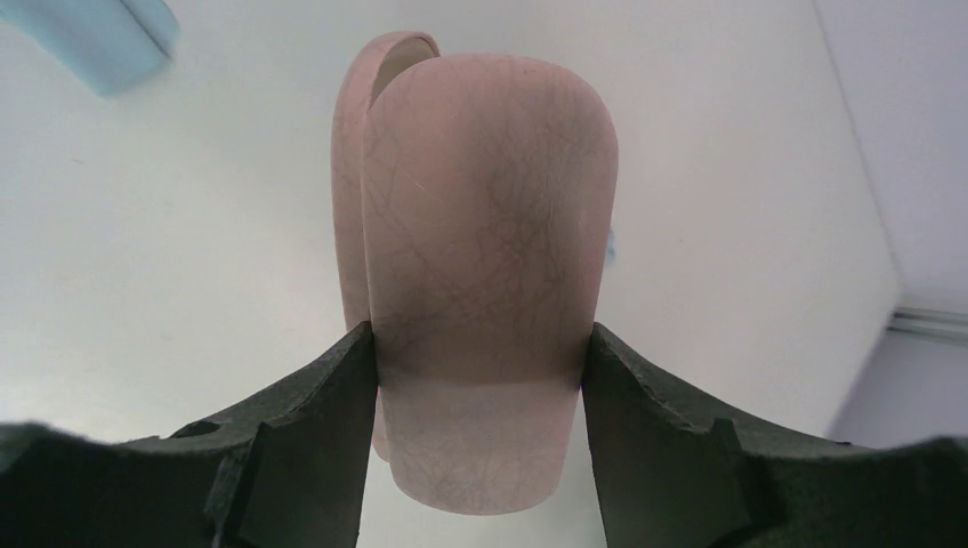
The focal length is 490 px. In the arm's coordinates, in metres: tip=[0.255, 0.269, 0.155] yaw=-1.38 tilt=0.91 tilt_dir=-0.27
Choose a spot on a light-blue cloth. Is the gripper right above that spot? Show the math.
Light-blue cloth: pixel (109, 37)
Going straight down, the gripper lands at: (482, 330)
Offset right in the image ≈ -0.104 m
Offset up in the image ≈ 0.115 m
Image right, in the arm's axes = (cos(yaw), sin(yaw)) = (cos(-1.38), sin(-1.38)) = (0.190, -0.982)
Image up, in the arm's axes = (-sin(yaw), cos(yaw)) = (0.982, 0.190)
Move = offset right × image right + offset up × image up = -0.104 × (0.190, -0.982) + 0.115 × (0.982, 0.190) = (0.093, 0.124) m
Goal = tip + move = (0.255, 0.269) + (0.093, 0.124) = (0.348, 0.393) m
Distance to move = √(0.093² + 0.124²) = 0.155 m
Lined up (within 0.02 m)? 0.155 ≥ 0.02, so no
